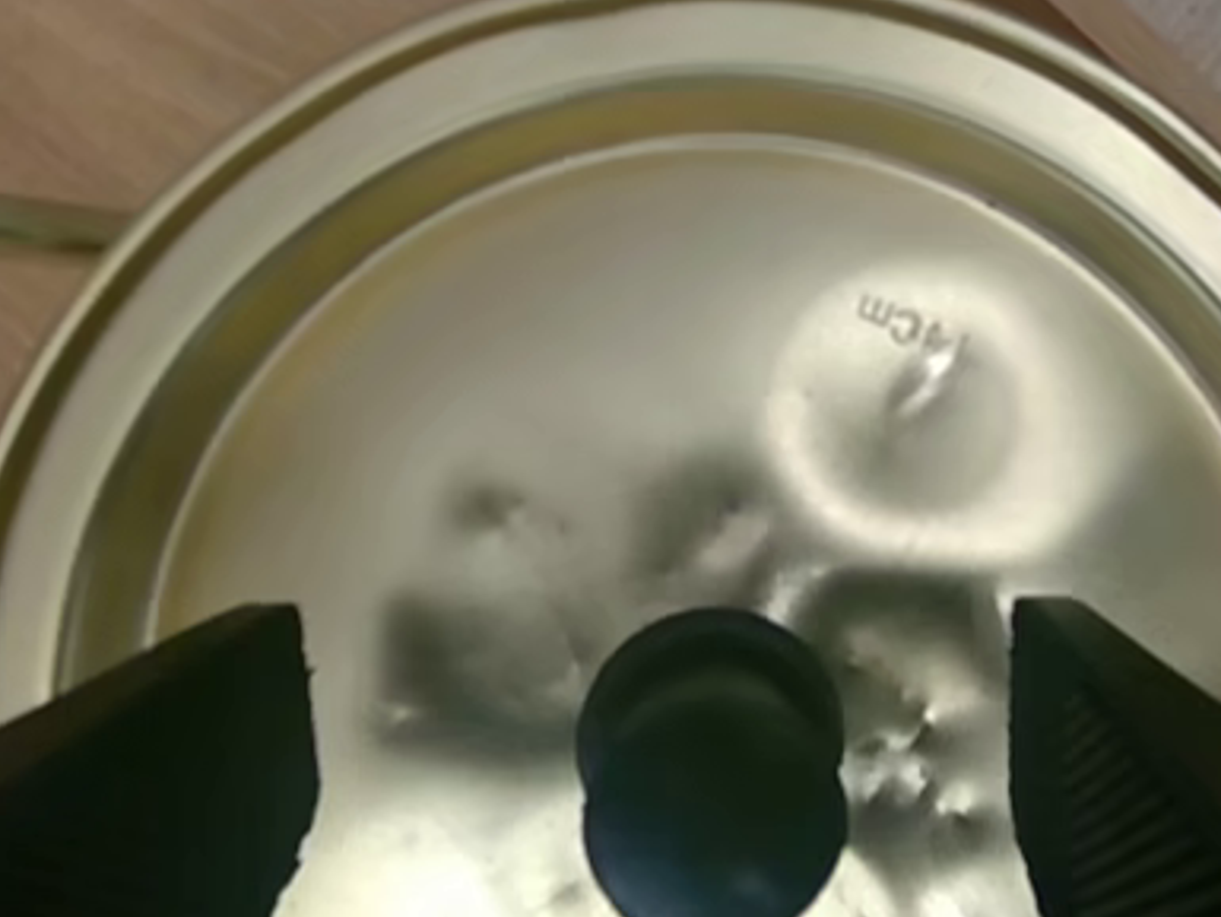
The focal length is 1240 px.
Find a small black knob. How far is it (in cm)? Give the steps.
Position in the image: (708, 725)
Endpoints: (585, 783), (836, 774)
Apparent size = sqrt((836 - 585)^2 + (783 - 774)^2) = 251 px
Real size: about 2.2 cm
Depth = focal length * real size / apparent size = 1240 * 2.2 / 251 = 10.9 cm
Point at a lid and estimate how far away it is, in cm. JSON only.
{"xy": [791, 296], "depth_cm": 14.1}
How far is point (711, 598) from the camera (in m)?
0.13
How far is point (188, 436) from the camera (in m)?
0.14
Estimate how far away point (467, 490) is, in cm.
13.8
